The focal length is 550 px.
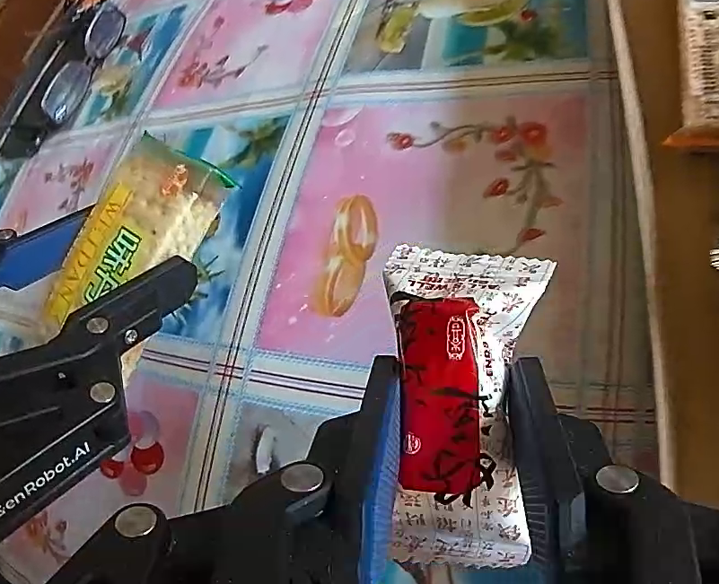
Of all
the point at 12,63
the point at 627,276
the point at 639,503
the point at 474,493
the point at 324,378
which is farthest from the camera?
the point at 12,63

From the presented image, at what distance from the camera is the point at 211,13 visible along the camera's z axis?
0.376 m

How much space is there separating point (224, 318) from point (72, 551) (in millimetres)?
150

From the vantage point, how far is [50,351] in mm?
138

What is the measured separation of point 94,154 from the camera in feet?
1.177

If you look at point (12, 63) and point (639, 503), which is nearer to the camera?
point (639, 503)

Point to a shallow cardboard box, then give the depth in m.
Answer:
(639, 167), 0.151 m

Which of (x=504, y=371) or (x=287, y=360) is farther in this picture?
(x=287, y=360)

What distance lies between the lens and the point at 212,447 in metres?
0.220

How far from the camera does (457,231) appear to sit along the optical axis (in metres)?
0.212

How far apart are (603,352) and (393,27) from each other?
20.7cm

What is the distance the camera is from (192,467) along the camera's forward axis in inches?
8.66

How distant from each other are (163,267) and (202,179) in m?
0.033

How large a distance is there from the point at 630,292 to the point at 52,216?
1.202ft

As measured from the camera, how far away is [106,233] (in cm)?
18.6

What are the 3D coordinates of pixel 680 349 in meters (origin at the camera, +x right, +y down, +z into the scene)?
(0.102, 0.021, 0.156)

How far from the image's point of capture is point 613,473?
0.078m

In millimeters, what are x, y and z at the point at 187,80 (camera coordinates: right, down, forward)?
(-121, -139, 343)
